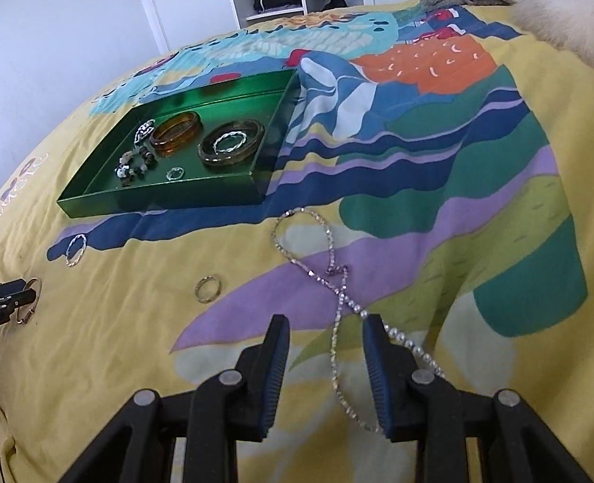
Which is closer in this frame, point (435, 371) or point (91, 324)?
point (435, 371)

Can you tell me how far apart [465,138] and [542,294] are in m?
0.138

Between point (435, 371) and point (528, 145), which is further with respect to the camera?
point (528, 145)

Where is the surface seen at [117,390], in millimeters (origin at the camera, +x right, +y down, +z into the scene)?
(-132, 104, 161)

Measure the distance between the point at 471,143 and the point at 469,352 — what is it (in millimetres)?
147

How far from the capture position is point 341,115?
27.3 cm

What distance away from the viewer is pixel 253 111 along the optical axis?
1.148ft

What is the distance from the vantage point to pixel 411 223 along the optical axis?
0.182 meters

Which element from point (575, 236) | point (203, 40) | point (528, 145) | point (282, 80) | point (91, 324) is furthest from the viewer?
point (203, 40)

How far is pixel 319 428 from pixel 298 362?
3.9 cm

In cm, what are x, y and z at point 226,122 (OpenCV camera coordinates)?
(-9.3, -15.2, 34.9)

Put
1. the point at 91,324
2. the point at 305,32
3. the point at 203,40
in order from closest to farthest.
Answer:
the point at 91,324 < the point at 305,32 < the point at 203,40

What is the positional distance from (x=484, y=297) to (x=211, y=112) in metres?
0.396

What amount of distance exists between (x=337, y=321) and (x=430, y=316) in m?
0.052

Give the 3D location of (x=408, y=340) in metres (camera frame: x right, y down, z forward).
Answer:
(0.054, 0.049, 0.131)

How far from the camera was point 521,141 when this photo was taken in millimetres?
143

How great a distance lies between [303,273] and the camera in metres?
0.183

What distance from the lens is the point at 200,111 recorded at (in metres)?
0.389

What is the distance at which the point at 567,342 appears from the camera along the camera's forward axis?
0.069 metres

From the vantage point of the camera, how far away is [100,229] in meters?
0.273

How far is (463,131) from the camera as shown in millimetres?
205

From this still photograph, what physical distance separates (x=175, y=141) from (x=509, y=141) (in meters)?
0.356

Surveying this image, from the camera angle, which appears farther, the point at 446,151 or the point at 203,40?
the point at 203,40
